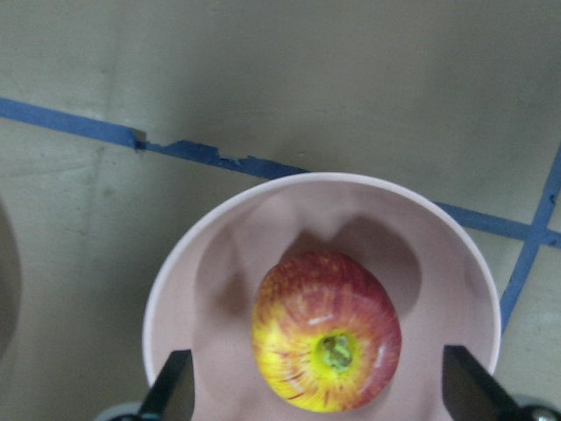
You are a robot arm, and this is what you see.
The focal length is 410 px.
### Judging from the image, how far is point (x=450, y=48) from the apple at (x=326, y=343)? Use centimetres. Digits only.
15.9

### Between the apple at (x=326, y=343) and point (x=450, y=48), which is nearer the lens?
apple at (x=326, y=343)

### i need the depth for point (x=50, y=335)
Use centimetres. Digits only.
23.7

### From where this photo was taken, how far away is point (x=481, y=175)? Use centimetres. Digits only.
22.4

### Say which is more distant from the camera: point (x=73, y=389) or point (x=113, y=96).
point (x=73, y=389)

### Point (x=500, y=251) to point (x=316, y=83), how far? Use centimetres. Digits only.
14.3

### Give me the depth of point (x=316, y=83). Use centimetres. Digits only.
21.0

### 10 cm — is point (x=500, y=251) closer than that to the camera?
No

